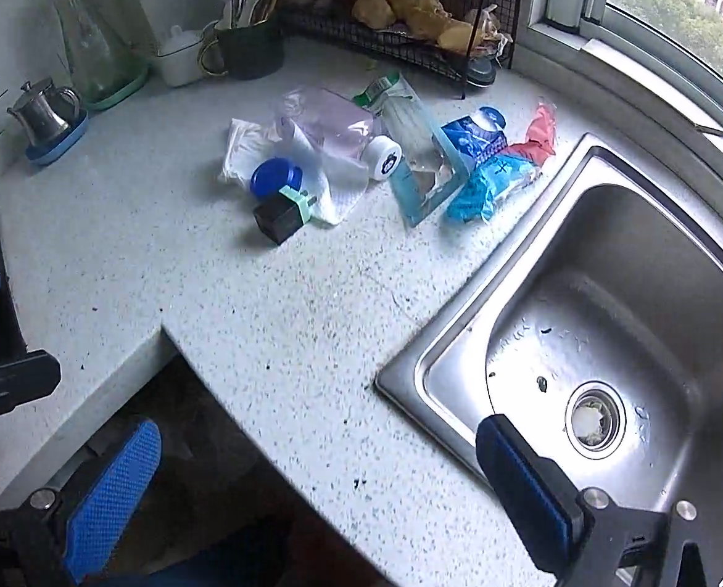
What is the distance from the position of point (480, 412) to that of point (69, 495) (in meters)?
0.240

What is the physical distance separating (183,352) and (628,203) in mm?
501

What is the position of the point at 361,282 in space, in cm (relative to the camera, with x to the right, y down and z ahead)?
(0.0, -0.8, 29.1)

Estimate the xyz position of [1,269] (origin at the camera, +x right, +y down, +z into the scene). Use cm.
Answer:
(-45.1, -3.8, 31.2)

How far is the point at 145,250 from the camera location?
31.8 centimetres

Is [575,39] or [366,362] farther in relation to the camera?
[575,39]

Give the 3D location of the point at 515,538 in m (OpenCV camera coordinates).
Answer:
(0.108, 0.160, 0.197)

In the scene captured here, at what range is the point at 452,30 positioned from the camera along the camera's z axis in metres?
0.356

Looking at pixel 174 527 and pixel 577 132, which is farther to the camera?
pixel 174 527

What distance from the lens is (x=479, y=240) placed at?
30.8 cm

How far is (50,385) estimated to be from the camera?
0.097 meters

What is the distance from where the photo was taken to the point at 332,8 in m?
0.469

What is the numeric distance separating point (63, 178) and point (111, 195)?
0.136 m

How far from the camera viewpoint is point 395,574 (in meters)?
0.191

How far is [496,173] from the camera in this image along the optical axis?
0.312 metres

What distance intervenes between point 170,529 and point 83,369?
76.9 cm

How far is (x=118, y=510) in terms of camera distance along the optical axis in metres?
0.070

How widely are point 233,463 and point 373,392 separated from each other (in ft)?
2.340

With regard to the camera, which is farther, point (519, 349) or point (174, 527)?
point (174, 527)

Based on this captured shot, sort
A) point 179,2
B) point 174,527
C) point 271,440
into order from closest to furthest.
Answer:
point 271,440 → point 179,2 → point 174,527

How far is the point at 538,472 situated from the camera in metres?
0.078

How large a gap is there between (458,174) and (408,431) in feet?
0.649

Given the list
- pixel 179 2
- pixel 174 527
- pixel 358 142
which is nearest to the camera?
pixel 358 142
